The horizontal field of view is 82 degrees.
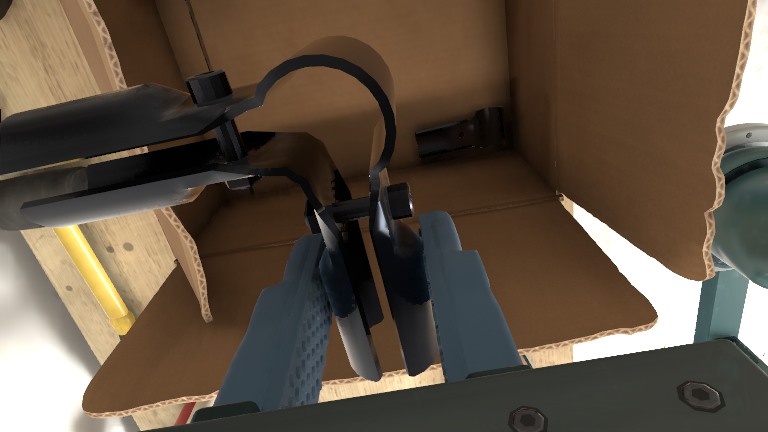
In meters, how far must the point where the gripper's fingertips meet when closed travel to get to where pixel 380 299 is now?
0.136

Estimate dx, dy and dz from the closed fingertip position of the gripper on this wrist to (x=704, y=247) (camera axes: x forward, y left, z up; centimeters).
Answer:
(5.7, -15.4, -0.4)

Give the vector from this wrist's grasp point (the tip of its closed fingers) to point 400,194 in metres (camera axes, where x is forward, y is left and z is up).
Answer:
(-0.031, -0.007, 0.017)

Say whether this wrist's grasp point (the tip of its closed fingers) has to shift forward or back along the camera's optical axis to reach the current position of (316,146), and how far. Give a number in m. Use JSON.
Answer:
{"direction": "back", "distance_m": 0.025}

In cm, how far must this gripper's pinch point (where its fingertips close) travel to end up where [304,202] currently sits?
30.3

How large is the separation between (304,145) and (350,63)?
3.8cm

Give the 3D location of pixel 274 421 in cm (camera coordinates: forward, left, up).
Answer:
(6.3, 1.6, -3.0)

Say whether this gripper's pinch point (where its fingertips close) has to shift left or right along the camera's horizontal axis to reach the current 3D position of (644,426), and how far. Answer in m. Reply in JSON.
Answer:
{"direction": "right", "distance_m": 0.033}

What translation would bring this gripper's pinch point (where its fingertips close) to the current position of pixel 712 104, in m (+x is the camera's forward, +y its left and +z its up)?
(0.035, -0.142, 0.058)

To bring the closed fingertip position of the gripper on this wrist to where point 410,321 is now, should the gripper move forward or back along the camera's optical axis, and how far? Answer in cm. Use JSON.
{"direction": "back", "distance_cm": 2.4}

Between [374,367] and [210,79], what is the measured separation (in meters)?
0.093

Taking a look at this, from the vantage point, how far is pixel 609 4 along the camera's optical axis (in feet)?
0.792

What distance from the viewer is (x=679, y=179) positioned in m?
0.218

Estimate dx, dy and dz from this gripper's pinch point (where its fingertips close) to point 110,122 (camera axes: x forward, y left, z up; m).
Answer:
(-0.048, 0.062, 0.033)

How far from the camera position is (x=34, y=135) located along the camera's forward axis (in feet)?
0.349

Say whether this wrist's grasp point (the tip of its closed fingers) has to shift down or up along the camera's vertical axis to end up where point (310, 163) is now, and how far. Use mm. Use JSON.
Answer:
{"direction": "up", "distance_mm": 25}

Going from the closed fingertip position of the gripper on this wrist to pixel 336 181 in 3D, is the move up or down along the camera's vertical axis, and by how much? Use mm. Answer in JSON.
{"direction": "up", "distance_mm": 22}

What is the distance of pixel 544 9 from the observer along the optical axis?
315 mm

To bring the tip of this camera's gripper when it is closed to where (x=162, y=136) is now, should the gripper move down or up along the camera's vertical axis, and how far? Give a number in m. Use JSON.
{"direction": "up", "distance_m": 0.030}

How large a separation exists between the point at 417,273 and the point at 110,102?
0.090 meters
